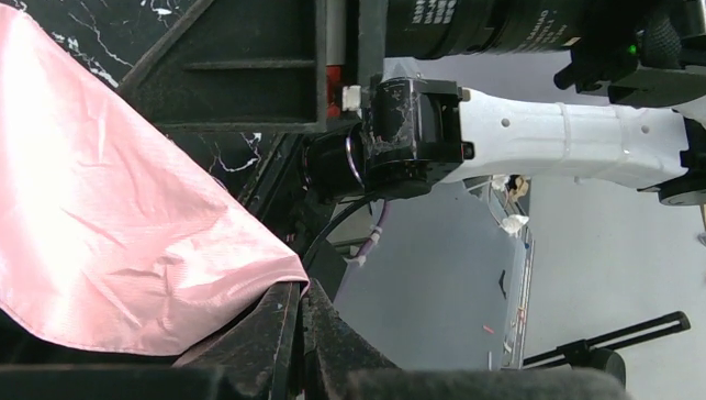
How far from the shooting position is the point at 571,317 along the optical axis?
223.7cm

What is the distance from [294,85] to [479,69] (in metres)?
0.551

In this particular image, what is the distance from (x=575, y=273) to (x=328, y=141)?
2.238 metres

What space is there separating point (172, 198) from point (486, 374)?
0.135 m

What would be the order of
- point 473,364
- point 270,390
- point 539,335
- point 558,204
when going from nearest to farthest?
point 270,390 < point 473,364 < point 539,335 < point 558,204

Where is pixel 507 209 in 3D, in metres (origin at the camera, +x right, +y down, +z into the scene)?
(0.266, 0.018, 0.854)

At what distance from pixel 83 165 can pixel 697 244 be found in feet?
8.676

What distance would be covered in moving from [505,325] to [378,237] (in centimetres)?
36.2

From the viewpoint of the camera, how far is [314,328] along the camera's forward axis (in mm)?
97

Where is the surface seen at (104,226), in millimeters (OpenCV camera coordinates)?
(-81, 9, 148)

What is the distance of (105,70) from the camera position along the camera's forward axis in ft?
1.017

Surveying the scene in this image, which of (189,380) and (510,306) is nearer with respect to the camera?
(189,380)

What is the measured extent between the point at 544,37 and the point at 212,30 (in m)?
0.141

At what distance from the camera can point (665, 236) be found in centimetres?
229.7

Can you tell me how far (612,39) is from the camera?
0.721 ft

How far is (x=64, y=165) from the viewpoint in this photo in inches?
6.05

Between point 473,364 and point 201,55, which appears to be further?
point 473,364

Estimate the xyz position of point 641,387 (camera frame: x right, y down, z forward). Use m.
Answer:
(1.176, 0.768, 2.008)

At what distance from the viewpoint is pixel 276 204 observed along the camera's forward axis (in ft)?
1.339

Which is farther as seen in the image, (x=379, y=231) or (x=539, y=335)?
(x=539, y=335)

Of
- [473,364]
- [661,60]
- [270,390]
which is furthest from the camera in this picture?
[473,364]

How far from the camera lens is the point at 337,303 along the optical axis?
45.6cm

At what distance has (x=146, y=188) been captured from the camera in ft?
0.497
